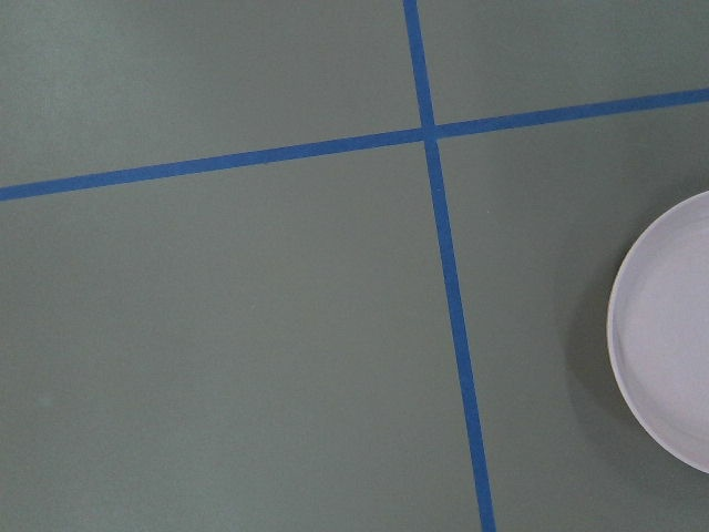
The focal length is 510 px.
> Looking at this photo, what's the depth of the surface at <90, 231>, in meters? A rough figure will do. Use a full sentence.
The estimated depth of the surface at <90, 231> from the camera is 0.38m.
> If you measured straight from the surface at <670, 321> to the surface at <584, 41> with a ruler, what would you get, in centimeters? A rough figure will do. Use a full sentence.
The surface at <670, 321> and the surface at <584, 41> are 21cm apart.
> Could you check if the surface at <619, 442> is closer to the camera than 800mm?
Yep
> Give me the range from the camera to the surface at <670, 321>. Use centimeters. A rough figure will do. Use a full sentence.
The surface at <670, 321> is at a depth of 36cm.
